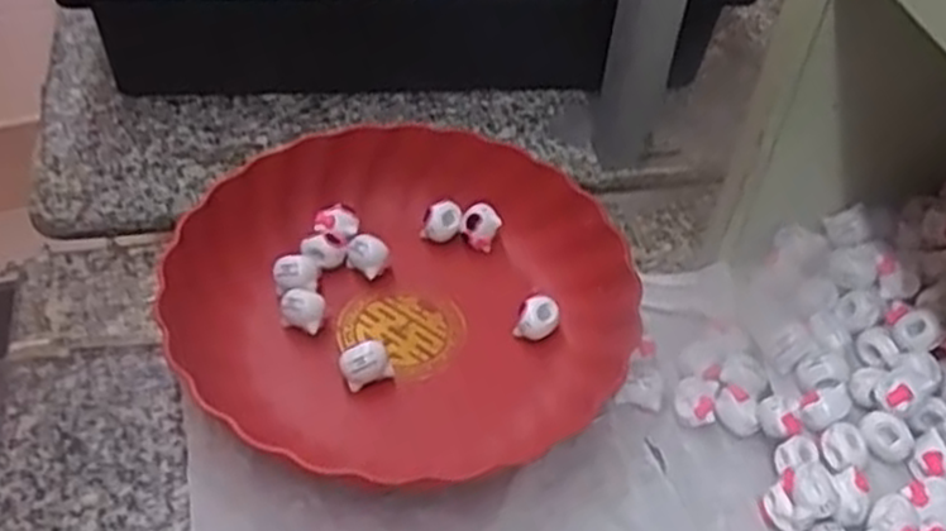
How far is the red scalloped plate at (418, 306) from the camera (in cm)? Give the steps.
Edges: (155, 296), (642, 296)
True size ~ 27.0 cm
Size in pixels = 642 - 155 = 487 px
Focal length ~ 950 px
Distance from the camera = focal length * true size / size in pixels = 950 * 27.0 / 487 = 52.7 cm
